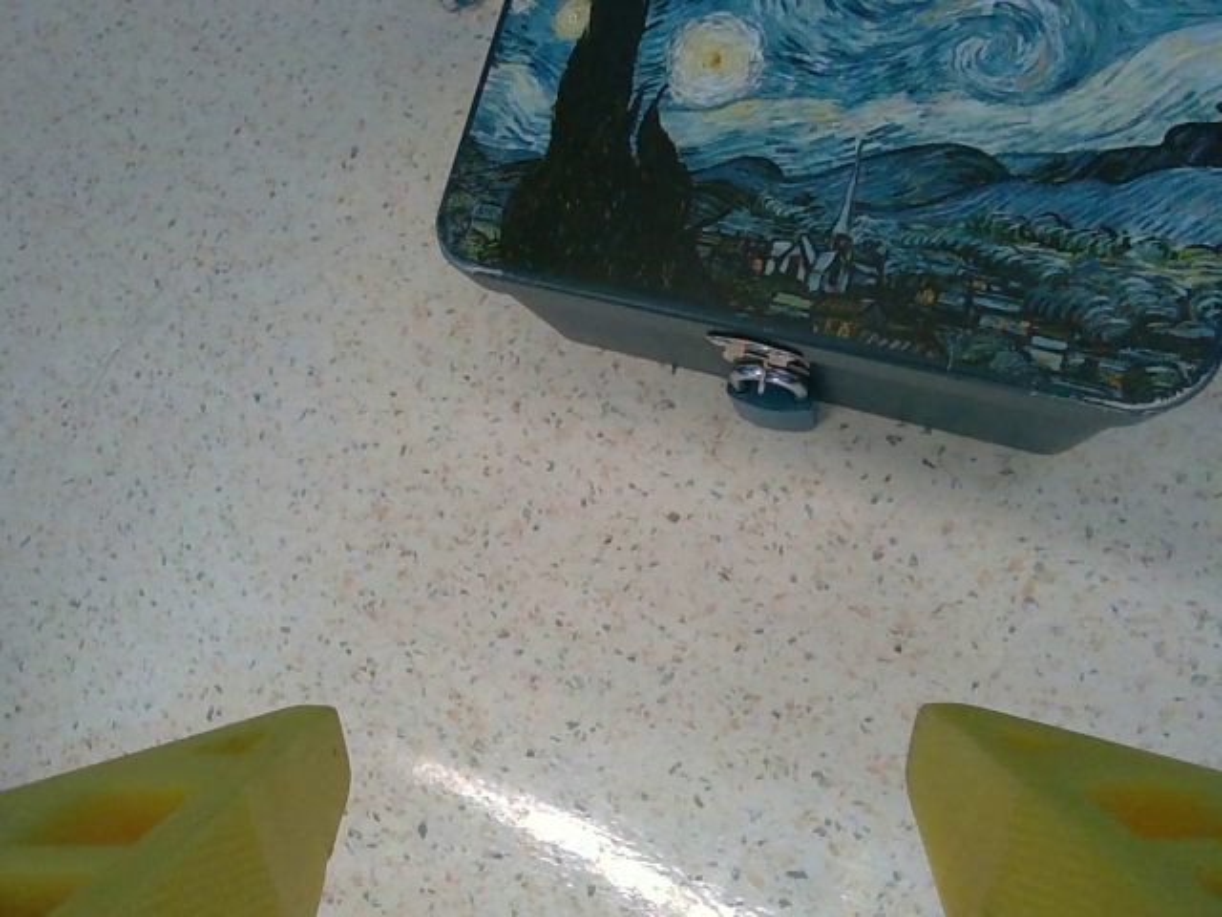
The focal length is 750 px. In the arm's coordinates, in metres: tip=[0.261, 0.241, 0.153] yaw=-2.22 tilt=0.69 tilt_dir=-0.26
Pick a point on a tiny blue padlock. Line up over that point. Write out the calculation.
Tiny blue padlock: pixel (770, 383)
Going straight down, the gripper lands at: (762, 653)
Offset right in the picture ≈ 0.009 m
Offset up in the picture ≈ 0.073 m
Picture right, in the arm's axes = (cos(yaw), sin(yaw)) = (cos(-2.22), sin(-2.22)) = (-0.605, -0.797)
Picture up, in the arm's axes = (-sin(yaw), cos(yaw)) = (0.797, -0.605)
Move = offset right · picture right + offset up · picture up = 0.009 · (-0.605, -0.797) + 0.073 · (0.797, -0.605) = (0.053, -0.051) m
Goal = tip + move = (0.261, 0.241) + (0.053, -0.051) = (0.314, 0.190) m
Distance to move = √(0.053² + (-0.051)²) = 0.074 m
Already lined up (within 0.02 m)? 0.074 ≥ 0.02, so no
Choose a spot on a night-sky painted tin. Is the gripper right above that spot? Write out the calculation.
Night-sky painted tin: pixel (860, 172)
Going straight down, the gripper lands at: (762, 653)
Offset right in the picture ≈ 0.034 m
Offset up in the picture ≈ 0.107 m
Picture right, in the arm's axes = (cos(yaw), sin(yaw)) = (cos(-2.22), sin(-2.22)) = (-0.605, -0.797)
Picture up, in the arm's axes = (-sin(yaw), cos(yaw)) = (0.797, -0.605)
Move = offset right · picture right + offset up · picture up = 0.034 · (-0.605, -0.797) + 0.107 · (0.797, -0.605) = (0.065, -0.092) m
Goal = tip + move = (0.261, 0.241) + (0.065, -0.092) = (0.326, 0.149) m
Distance to move = √(0.065² + (-0.092)²) = 0.113 m
Lined up (within 0.02 m)? 0.113 ≥ 0.02, so no
